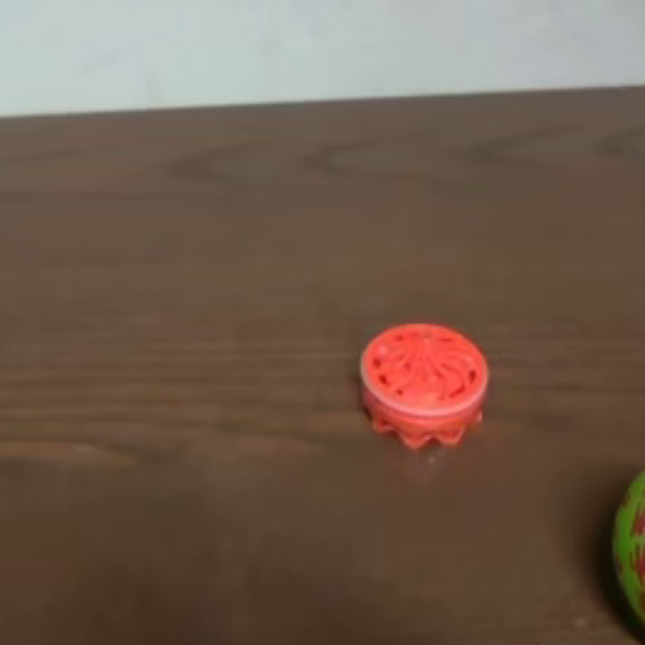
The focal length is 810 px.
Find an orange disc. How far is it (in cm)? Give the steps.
Pixel: (421, 364)
Edges: (362, 385), (485, 385)
Apparent size = 485 - 362 = 123 px
Real size: about 5.0 cm
Distance = focal length * real size / apparent size = 810 * 5.0 / 123 = 32.9 cm
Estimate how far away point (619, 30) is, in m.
0.613
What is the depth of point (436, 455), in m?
0.321
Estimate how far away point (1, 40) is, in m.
0.583
